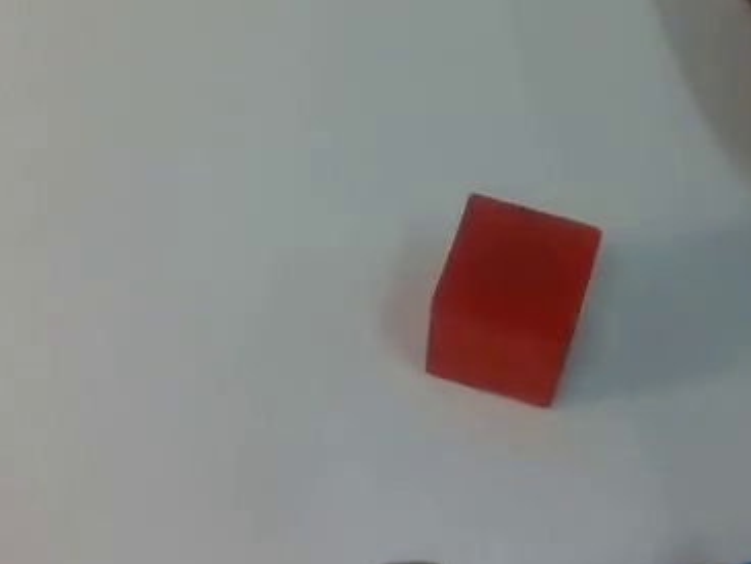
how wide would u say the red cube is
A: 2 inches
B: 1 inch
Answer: A
